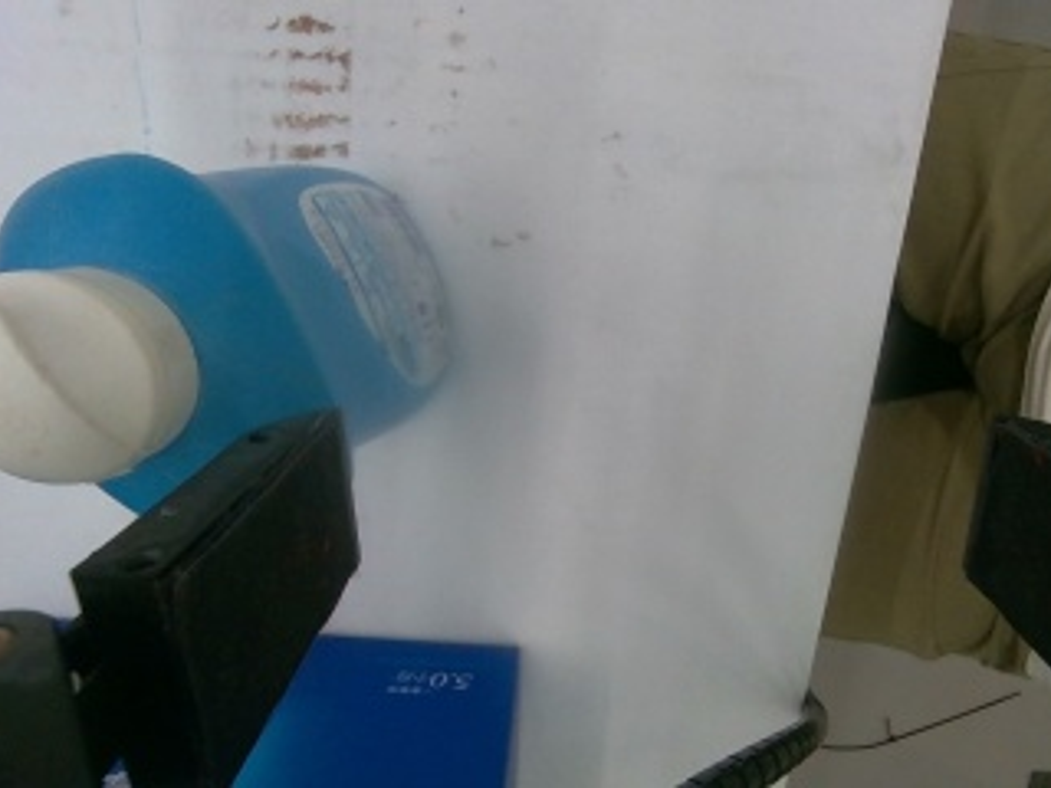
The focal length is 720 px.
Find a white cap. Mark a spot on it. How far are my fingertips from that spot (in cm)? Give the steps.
Where the fingertips would meet: at (648, 442), depth ≈ 11.4 cm
White cap: at (47, 375), depth ≈ 9.5 cm
Ahead = object depth − fingertip depth = 9.5 − 11.4 = -1.9 cm
Right of the fingertips ≈ -8.2 cm
Down from the fingertips ≈ -1.0 cm
Distance = √(ahead² + right² + down²) = √((-1.9)² + (-8.2)² + (-1.0)²) = 8.5 cm
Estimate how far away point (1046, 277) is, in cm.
40.0
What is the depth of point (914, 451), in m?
0.44
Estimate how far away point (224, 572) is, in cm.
6.7
